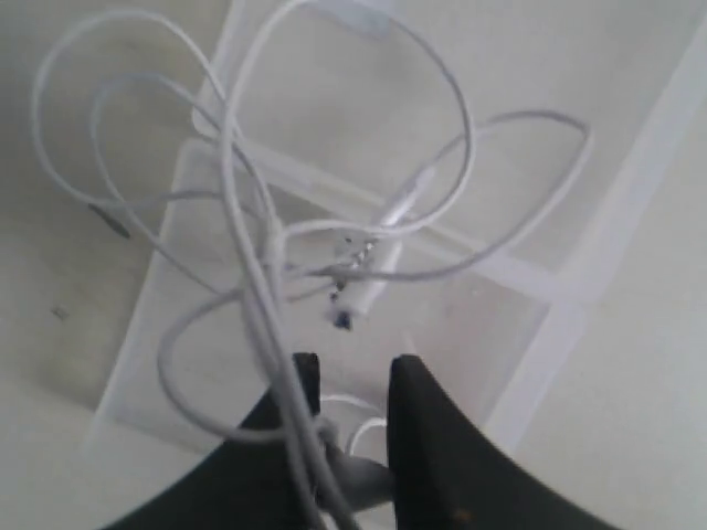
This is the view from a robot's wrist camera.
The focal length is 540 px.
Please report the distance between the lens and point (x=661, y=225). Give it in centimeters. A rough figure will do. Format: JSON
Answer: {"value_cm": 15}
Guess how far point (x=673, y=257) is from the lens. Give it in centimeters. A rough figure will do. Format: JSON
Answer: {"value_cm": 15}
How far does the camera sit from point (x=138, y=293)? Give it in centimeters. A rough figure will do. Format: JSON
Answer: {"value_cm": 16}
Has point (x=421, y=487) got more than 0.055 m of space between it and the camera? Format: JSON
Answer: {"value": true}
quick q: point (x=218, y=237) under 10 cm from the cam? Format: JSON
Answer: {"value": false}
